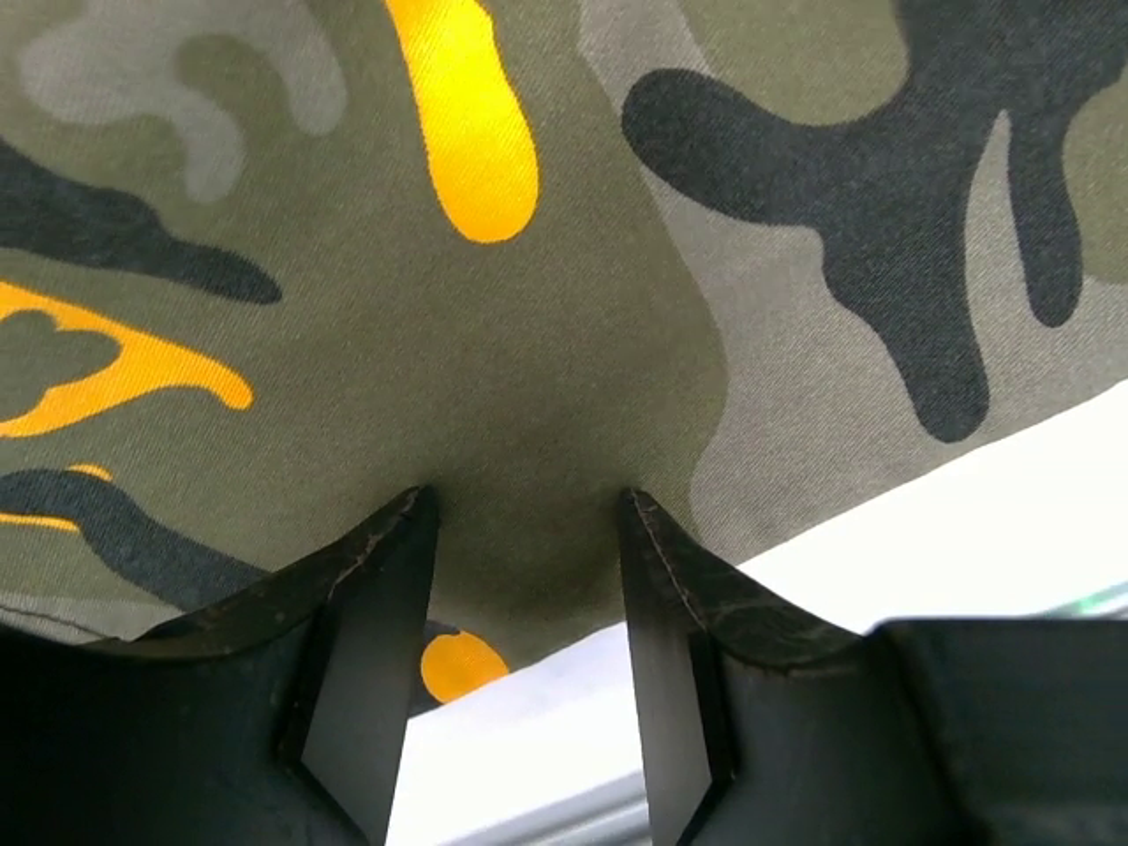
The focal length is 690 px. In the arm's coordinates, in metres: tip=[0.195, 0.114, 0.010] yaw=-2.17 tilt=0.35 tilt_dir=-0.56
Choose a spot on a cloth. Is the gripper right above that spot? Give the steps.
Cloth: pixel (742, 259)
Going straight down, the gripper lands at: (526, 503)
Error right in the picture ≈ 0.041 m
Error up in the picture ≈ 0.053 m
Picture right, in the arm's axes = (cos(yaw), sin(yaw)) = (cos(-2.17), sin(-2.17)) = (-0.564, -0.826)
Picture up, in the arm's axes = (-sin(yaw), cos(yaw)) = (0.826, -0.564)
Move = error right * picture right + error up * picture up = 0.041 * (-0.564, -0.826) + 0.053 * (0.826, -0.564) = (0.021, -0.064) m
Target = tip + move = (0.195, 0.114) + (0.021, -0.064) = (0.216, 0.050) m
Distance to move = sqrt(0.021^2 + (-0.064)^2) = 0.067 m
Lined up (within 0.02 m)? 0.067 >= 0.02, so no
